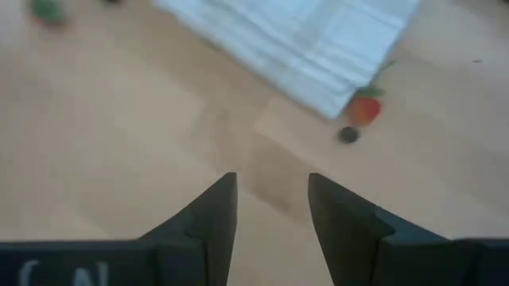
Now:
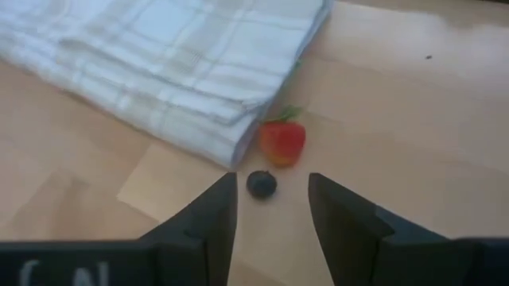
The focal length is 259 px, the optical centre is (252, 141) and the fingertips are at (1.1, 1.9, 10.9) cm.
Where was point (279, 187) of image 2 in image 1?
[360, 137]
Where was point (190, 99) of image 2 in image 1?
[312, 71]
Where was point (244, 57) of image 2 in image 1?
[350, 42]
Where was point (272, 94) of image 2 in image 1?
[370, 78]
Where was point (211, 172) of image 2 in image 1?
[316, 122]
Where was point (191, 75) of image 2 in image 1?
[311, 50]
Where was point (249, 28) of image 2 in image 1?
[355, 18]
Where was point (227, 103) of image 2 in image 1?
[339, 79]
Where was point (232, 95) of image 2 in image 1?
[342, 74]
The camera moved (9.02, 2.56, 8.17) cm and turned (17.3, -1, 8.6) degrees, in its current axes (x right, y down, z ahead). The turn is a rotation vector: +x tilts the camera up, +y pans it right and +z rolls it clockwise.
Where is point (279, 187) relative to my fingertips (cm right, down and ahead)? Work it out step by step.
Match in image 1: (360, 137)
Lens distortion: small
With the camera's turn undone = (360, 137) rotated by (-17.3, 1, -8.6) degrees = (373, 200)
Shift in x = 373 - 279 = 94 px
Pixels from centre = 373 - 252 = 121 px
Depth = (focal length * move right - pixels from centre * move ahead) / shift = (259 * 9.02 - 121 * 8.17) / 94 = (2336.18 - 988.57) / 94 = 1347.61 / 94 = 14.3 cm
Right of the camera = (x - centre x) * depth / focal length = (279 - 252) * 14.3 / 259 = 1.5 cm
Down from the camera = (y - centre y) * depth / focal length = (187 - 141) * 14.3 / 259 = 2.5 cm
Offset = (right, down, depth) - fingertips = (1.5, 2.5, 14.3) - (1.1, 1.9, 10.9) = (0.4, 0.6, 3.4) cm
Would the fingertips close on that exact spot? no
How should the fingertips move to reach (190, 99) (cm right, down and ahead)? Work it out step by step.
Match in image 1: (312, 71)
Lens distortion: small
With the camera's turn undone = (312, 71) rotated by (-17.3, 1, -8.6) degrees = (309, 142)
Shift in x = 309 - 190 = 119 px
Pixels from centre = 309 - 252 = 57 px
Depth = (focal length * move right - pixels from centre * move ahead) / shift = (259 * 9.02 - 57 * 8.17) / 119 = (2336.18 - 465.69) / 119 = 1870.49 / 119 = 15.7 cm
Right of the camera = (x - centre x) * depth / focal length = (190 - 252) * 15.7 / 259 = -3.8 cm
Down from the camera = (y - centre y) * depth / focal length = (99 - 141) * 15.7 / 259 = -2.5 cm
Offset = (right, down, depth) - fingertips = (-3.8, -2.5, 15.7) - (1.1, 1.9, 10.9) = (-4.9, -4.4, 4.8) cm
Would the fingertips close on that exact spot? no
